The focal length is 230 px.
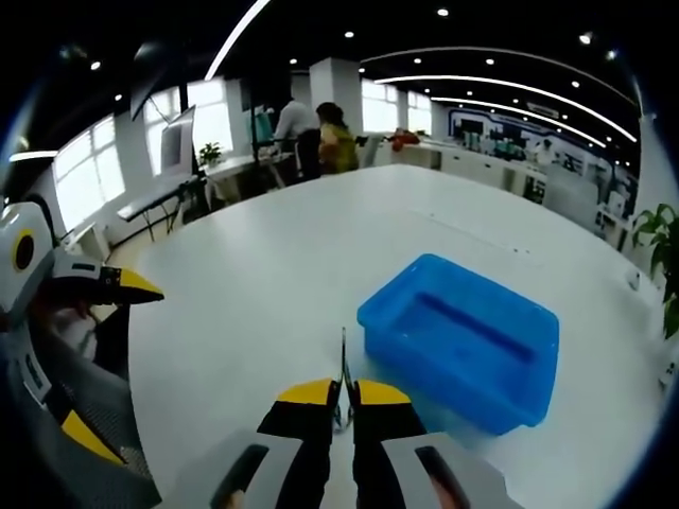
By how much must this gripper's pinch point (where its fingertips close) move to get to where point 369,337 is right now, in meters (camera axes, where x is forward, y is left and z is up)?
(0.050, -0.018, 0.007)

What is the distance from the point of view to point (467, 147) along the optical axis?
13.420ft

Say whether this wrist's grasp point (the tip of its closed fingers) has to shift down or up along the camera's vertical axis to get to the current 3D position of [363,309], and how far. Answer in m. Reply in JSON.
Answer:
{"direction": "up", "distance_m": 0.032}

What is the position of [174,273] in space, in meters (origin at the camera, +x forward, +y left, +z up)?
(0.322, 0.303, -0.005)

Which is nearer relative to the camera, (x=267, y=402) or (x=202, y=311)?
(x=267, y=402)

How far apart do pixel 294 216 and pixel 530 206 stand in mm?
798

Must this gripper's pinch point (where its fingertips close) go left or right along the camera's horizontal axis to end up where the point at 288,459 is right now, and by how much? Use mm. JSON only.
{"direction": "left", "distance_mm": 19}

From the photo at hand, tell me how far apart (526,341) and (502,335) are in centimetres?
3.1

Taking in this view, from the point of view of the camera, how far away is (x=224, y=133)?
3257 millimetres

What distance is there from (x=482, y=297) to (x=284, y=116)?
2252 mm

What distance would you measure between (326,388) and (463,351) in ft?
0.518

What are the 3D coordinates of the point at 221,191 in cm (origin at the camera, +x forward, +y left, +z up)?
(241.3, 153.3, 100.0)

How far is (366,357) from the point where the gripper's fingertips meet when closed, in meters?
0.071

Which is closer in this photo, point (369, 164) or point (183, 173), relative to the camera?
point (183, 173)

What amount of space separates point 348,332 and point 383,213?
318 mm

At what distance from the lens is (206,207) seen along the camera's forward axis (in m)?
0.728

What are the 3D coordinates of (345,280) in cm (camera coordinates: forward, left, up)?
(28.6, -0.4, -1.3)

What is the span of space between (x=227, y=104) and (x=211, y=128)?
0.576m

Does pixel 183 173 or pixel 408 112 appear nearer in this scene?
pixel 183 173

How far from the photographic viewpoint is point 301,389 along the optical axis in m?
0.086

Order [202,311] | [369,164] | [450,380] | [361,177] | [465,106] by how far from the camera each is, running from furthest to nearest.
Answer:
[465,106] > [369,164] > [361,177] > [202,311] > [450,380]

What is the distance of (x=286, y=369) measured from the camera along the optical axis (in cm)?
18.4

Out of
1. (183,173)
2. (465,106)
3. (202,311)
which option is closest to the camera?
(202,311)

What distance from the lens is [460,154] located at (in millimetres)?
2044

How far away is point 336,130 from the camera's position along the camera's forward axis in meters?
1.497

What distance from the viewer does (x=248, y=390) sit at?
0.540ft

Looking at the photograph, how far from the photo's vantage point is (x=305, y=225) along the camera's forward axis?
1.421 ft
